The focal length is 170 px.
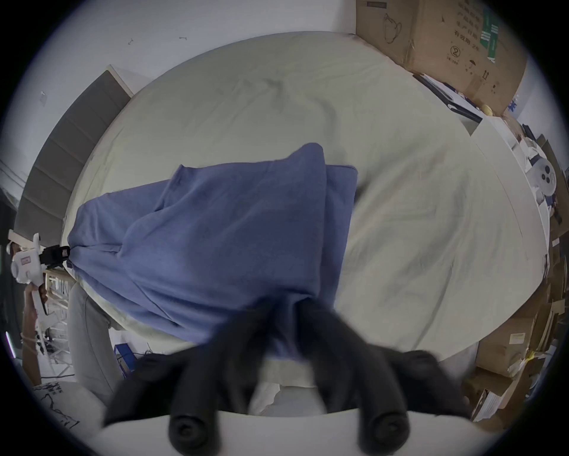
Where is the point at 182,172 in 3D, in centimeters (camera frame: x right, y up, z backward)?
(-12.1, 6.7, -17.1)

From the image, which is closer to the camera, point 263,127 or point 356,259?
point 356,259

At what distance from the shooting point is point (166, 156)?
0.674ft

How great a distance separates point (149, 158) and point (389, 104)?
1.339 feet

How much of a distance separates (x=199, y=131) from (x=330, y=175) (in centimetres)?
20.6

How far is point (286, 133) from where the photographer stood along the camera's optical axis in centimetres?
18.0

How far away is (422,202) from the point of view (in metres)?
0.14

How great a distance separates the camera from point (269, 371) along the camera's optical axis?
114mm

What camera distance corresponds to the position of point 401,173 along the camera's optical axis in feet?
0.47

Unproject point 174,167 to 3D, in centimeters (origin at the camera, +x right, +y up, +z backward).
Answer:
(-15.2, 8.5, -19.3)

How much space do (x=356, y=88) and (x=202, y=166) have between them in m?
0.27

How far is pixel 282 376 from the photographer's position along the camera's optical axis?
0.11 meters

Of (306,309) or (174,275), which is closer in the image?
(306,309)

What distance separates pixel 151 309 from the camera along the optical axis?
5.25 inches

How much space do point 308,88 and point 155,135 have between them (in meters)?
0.30

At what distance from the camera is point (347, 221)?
5.46 inches

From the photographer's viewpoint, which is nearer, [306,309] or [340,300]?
[306,309]

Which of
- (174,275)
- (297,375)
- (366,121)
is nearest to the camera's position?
(297,375)

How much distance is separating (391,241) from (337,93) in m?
0.23

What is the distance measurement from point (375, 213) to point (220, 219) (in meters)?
0.14

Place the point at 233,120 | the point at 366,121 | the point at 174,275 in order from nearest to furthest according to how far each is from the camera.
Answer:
the point at 174,275
the point at 366,121
the point at 233,120

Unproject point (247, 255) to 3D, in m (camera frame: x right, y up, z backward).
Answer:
(-0.030, -0.022, -0.133)

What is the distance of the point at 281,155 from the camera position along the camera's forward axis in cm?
17.2
